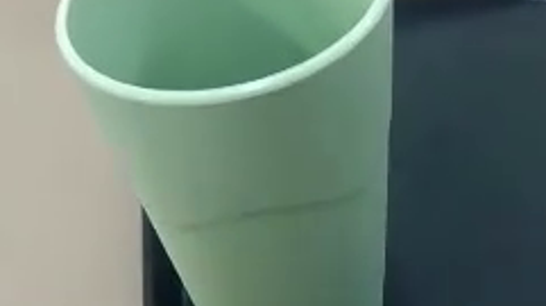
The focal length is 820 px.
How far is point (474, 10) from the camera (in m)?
0.422
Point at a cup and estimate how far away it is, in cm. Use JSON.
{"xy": [241, 141], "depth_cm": 18.4}
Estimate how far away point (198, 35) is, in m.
0.256
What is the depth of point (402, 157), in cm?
35.9
